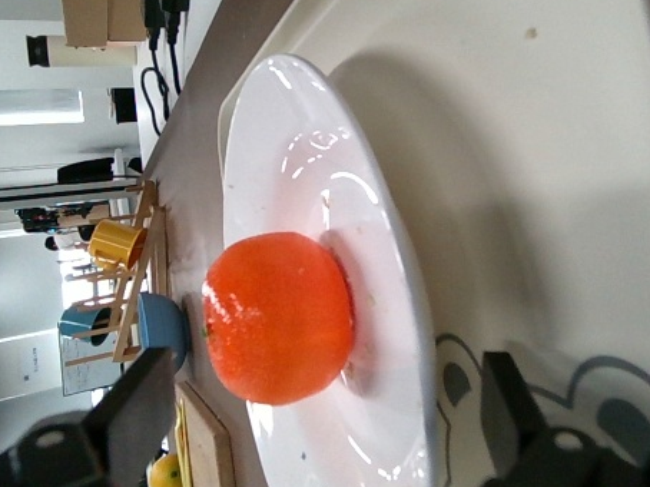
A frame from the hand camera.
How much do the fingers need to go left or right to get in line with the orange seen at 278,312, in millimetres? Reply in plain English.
The TCP must translate sideways to align with the orange seen at 278,312, by 24 mm left.
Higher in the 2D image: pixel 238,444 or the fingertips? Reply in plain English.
In the 2D image, the fingertips appear higher than pixel 238,444.
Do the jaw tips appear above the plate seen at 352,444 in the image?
Yes.
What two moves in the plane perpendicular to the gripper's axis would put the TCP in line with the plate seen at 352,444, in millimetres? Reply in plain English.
Aligning the claw with the plate seen at 352,444 in gripper coordinates takes 4 mm right and 80 mm down.
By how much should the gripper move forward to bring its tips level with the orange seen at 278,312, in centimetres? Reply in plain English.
The axial distance from the jaws to the orange seen at 278,312 is 4.7 cm.
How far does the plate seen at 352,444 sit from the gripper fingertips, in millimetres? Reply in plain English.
Right now, the plate seen at 352,444 is 114 mm from the gripper tips.
